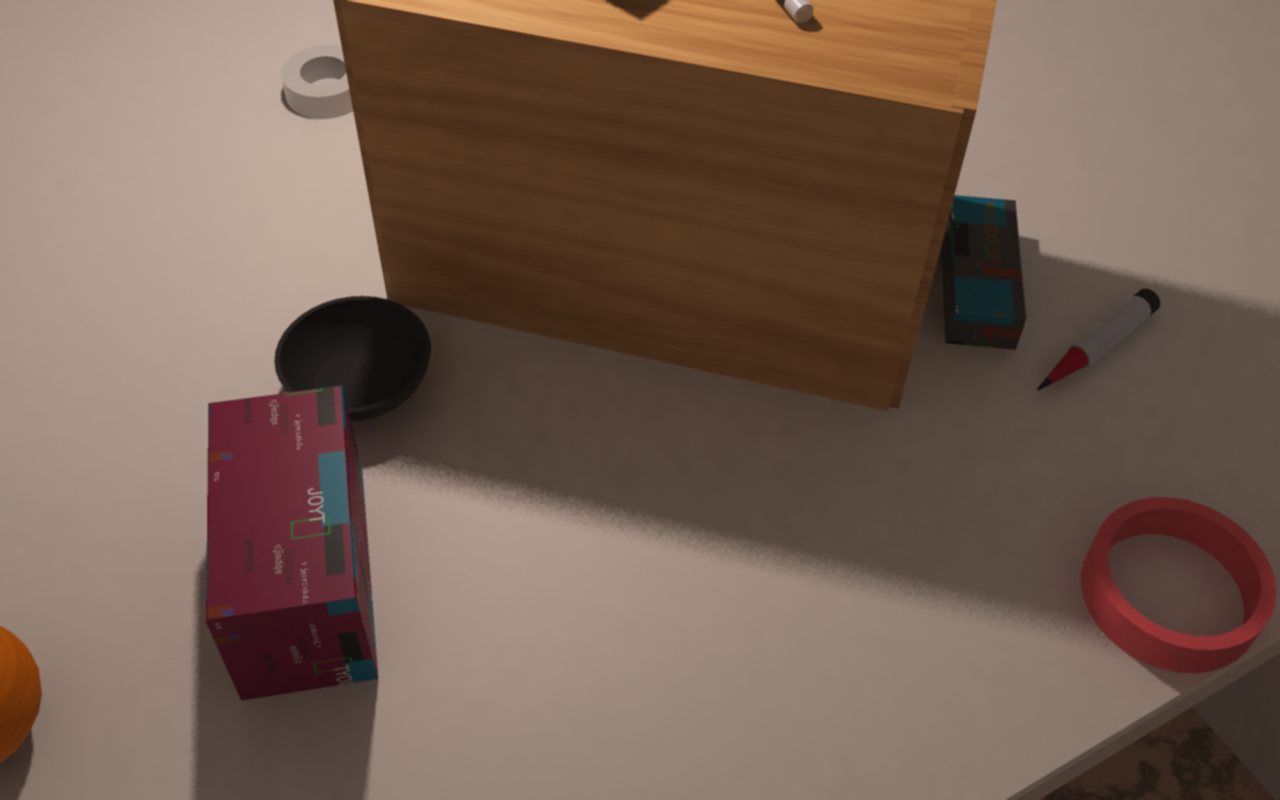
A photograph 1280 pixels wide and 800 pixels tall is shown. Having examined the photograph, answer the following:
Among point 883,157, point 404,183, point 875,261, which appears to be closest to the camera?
point 883,157

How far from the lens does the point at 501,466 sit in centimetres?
76.3

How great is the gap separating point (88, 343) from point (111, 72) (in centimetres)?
26.0

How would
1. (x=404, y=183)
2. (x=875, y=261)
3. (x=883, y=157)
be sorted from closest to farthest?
(x=883, y=157) < (x=875, y=261) < (x=404, y=183)

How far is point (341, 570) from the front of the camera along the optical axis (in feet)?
2.064

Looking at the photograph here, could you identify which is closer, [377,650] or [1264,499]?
[377,650]

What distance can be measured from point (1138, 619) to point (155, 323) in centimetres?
57.7

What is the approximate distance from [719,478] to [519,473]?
0.362 ft

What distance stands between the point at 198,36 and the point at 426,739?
1.936 ft

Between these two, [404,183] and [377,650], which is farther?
[404,183]

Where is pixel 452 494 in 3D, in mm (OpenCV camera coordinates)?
(-102, 52, 751)

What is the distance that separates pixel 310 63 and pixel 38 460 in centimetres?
35.0

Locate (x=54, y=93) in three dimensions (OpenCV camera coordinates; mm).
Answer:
(-408, -214, 959)

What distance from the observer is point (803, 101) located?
2.112 feet

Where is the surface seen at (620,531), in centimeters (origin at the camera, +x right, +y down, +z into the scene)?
(-1.0, 7.0, 73.7)

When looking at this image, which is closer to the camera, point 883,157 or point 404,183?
point 883,157

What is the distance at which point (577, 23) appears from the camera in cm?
66.2

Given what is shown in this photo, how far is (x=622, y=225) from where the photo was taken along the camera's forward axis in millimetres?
737

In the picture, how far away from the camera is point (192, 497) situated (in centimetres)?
74.6

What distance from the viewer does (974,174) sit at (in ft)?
3.028

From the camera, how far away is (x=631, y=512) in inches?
29.34

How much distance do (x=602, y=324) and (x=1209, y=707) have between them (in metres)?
1.107

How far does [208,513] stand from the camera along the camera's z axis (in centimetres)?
64.7
